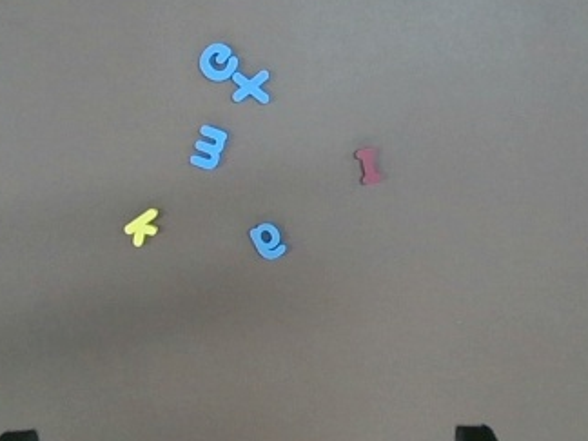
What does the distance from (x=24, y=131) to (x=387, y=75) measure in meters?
0.32

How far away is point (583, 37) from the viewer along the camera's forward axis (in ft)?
1.95

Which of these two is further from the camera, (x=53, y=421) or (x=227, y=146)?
(x=53, y=421)

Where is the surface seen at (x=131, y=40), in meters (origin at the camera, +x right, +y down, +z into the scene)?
(-0.141, -0.157, 0.603)

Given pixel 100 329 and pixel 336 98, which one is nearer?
pixel 336 98

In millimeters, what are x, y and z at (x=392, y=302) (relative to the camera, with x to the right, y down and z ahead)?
(90, 74, 643)

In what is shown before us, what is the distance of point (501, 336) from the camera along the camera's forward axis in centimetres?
64.8

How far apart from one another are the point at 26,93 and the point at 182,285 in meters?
0.22

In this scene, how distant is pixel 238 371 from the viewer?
0.66 metres

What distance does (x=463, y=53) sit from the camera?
59.9cm

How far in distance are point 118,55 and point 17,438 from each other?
0.51 meters

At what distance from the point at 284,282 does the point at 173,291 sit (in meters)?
0.10

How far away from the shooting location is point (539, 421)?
662 mm

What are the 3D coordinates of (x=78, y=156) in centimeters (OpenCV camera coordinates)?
(-19.2, -5.7, 62.4)

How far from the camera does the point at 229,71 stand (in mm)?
604

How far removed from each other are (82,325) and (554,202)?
1.452ft

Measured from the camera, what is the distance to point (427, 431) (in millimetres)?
667

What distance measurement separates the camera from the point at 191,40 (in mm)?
602

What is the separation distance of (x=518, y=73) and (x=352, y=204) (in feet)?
0.60

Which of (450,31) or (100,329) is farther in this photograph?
(100,329)

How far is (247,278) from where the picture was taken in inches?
25.29
